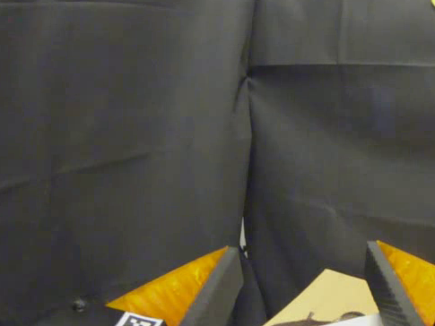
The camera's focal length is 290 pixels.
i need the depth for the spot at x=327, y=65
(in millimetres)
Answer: 619 millimetres
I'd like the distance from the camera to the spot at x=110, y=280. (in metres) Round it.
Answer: 0.68 metres
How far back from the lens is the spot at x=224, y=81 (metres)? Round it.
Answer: 0.76 metres
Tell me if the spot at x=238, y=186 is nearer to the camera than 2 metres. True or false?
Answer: True
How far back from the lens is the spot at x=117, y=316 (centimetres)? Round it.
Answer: 9 centimetres
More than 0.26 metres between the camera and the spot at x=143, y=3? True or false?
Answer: True
